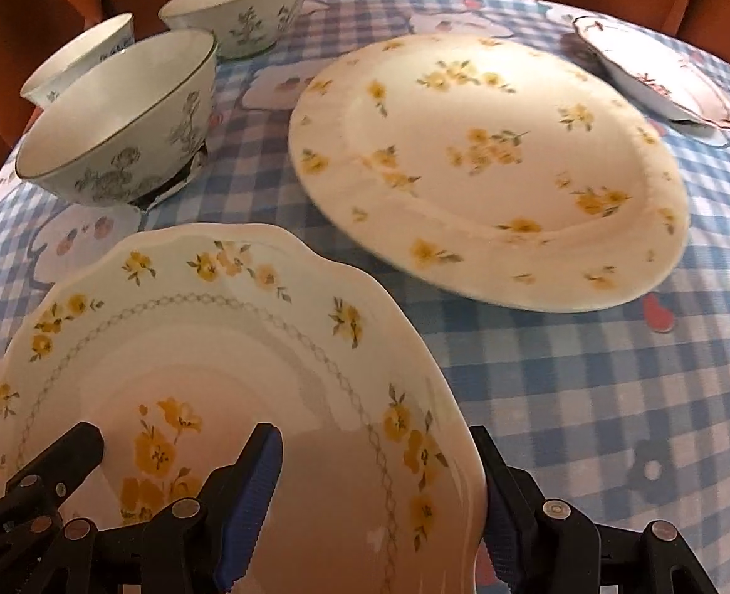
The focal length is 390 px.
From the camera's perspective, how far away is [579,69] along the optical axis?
0.195m

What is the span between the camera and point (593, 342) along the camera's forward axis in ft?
0.482

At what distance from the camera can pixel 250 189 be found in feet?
0.650

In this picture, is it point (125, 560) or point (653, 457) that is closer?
point (125, 560)

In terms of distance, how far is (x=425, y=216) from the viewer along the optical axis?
5.51 inches

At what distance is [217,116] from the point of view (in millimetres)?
237

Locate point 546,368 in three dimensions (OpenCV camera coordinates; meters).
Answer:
(0.074, 0.028, 0.143)

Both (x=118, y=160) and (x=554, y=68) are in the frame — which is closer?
(x=118, y=160)

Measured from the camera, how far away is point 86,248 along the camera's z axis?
0.193m

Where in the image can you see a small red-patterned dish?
[660, 74]

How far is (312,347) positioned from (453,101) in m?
0.173

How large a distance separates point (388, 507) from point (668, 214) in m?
0.174

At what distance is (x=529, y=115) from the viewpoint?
20.3cm

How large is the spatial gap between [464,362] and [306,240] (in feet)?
0.294

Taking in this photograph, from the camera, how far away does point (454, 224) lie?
0.143 meters

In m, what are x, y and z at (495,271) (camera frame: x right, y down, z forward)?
(0.045, -0.009, 0.127)

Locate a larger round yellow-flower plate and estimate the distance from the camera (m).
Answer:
(485, 169), 0.185 m

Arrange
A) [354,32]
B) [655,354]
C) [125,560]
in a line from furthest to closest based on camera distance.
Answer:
[354,32], [655,354], [125,560]

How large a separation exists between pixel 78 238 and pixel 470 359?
24.1cm
